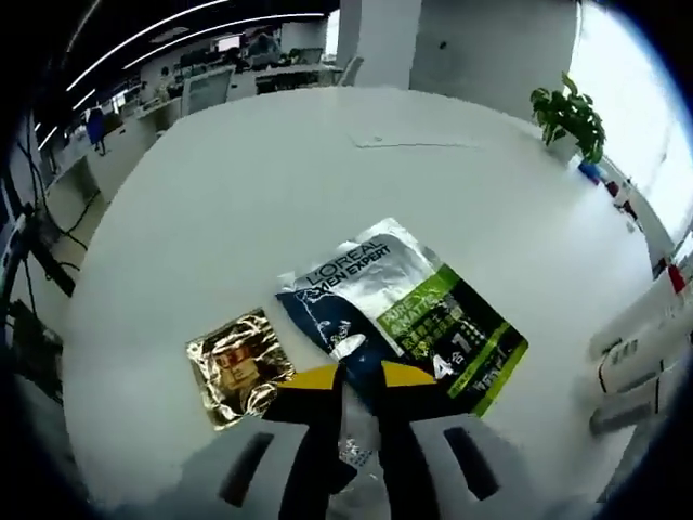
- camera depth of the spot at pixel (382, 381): 86 millimetres
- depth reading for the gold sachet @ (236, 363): 119 millimetres
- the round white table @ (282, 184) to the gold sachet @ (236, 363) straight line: 189 millimetres
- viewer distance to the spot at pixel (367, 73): 1946 millimetres
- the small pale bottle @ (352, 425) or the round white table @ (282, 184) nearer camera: The small pale bottle
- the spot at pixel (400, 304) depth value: 147 millimetres
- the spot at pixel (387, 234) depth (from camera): 193 millimetres
